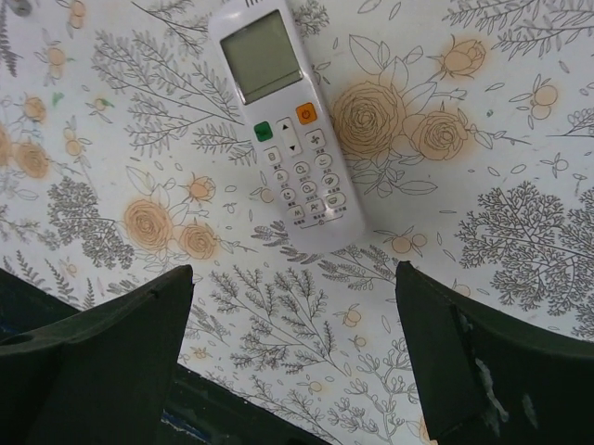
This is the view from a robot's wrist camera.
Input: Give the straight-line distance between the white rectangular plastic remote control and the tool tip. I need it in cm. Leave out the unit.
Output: 8.9
